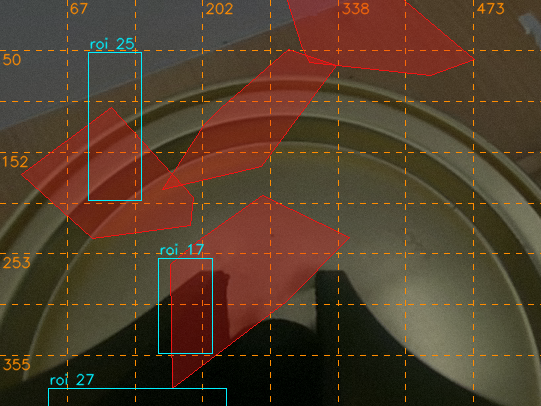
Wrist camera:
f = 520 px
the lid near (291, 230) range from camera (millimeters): 144
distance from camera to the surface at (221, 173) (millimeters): 149
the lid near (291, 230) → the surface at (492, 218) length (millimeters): 54
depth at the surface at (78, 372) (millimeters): 80
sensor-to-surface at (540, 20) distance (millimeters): 315
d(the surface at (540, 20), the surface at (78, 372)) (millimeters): 344
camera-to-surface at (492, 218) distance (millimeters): 132
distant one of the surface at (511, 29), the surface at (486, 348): surface at (511, 29)
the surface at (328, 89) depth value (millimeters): 146
